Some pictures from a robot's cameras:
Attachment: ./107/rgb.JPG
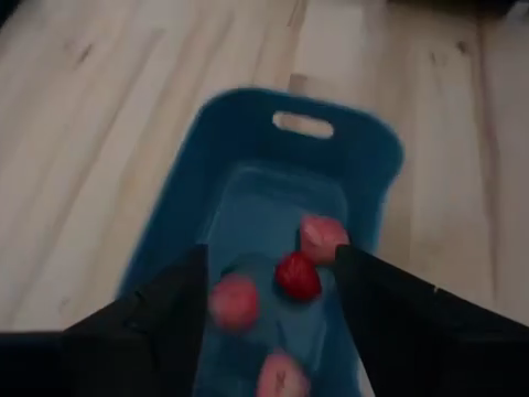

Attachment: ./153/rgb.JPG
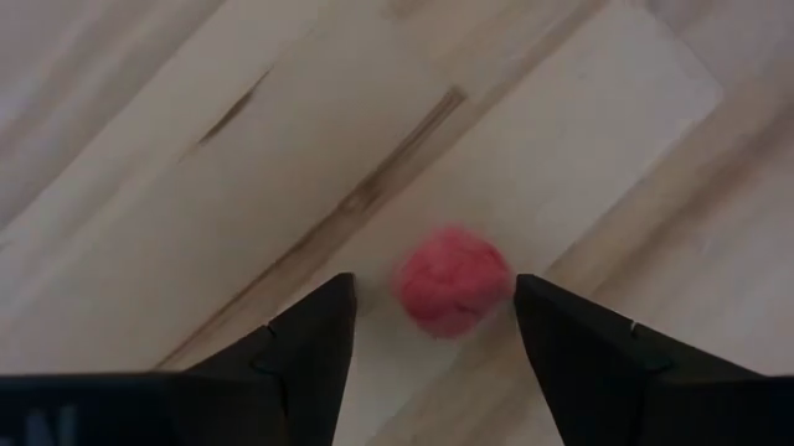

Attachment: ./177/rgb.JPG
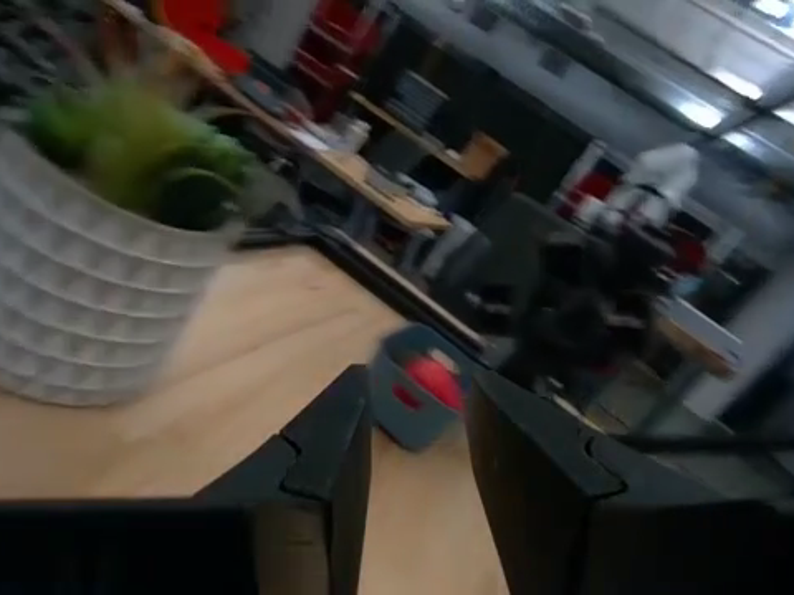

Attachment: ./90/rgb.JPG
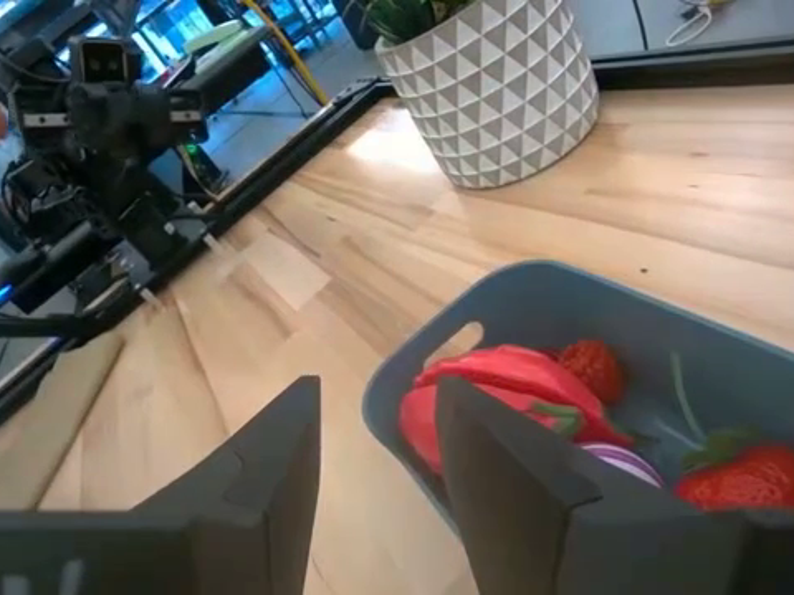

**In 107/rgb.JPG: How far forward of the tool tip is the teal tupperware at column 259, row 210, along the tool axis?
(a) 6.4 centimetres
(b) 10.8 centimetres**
b

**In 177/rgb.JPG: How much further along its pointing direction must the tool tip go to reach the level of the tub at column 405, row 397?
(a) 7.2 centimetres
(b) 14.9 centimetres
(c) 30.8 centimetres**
c

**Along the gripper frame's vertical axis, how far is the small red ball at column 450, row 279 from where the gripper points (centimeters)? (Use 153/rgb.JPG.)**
Up 0.6 centimetres

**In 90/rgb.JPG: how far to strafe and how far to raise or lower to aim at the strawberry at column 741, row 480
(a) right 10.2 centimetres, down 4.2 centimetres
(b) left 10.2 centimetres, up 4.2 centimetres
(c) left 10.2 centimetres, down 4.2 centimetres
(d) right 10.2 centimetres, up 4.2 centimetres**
a

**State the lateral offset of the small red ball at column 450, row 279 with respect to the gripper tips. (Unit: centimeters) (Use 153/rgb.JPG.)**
Right 0.3 centimetres

